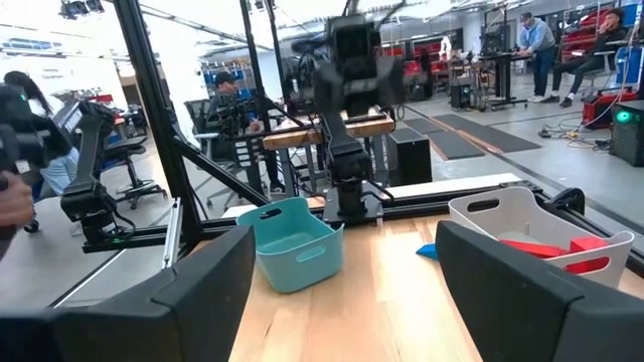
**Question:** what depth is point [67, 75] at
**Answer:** 173.3 inches

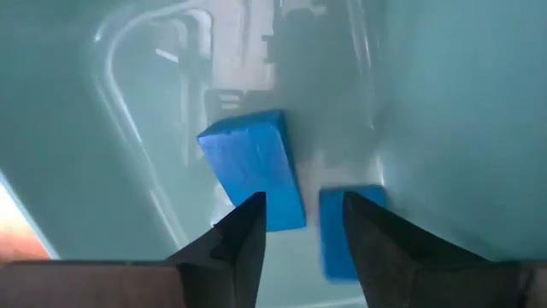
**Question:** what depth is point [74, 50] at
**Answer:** 4.7 inches

